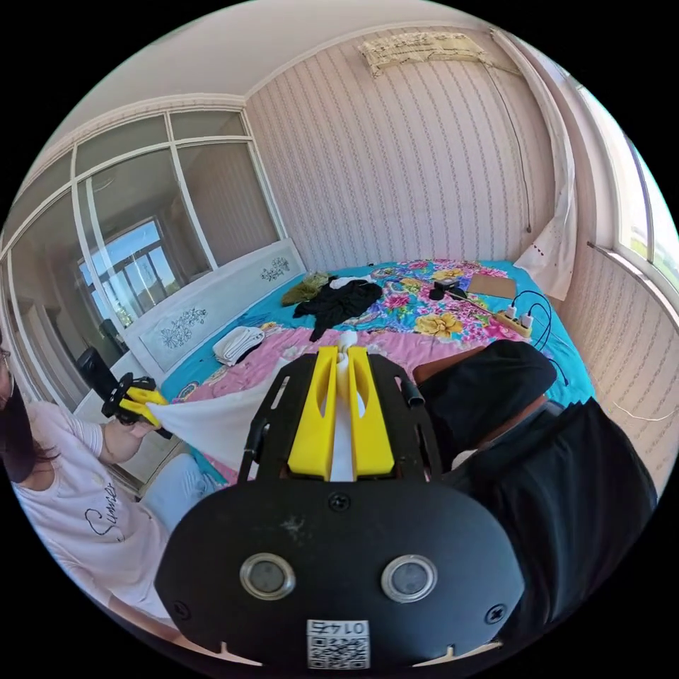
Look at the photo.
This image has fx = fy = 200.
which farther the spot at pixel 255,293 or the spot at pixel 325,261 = The spot at pixel 325,261.
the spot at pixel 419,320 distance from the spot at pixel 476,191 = 123 centimetres.
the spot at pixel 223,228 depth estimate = 213 centimetres.
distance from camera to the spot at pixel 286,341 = 104 centimetres.
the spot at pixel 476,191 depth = 101 centimetres.
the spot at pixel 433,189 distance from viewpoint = 117 centimetres.
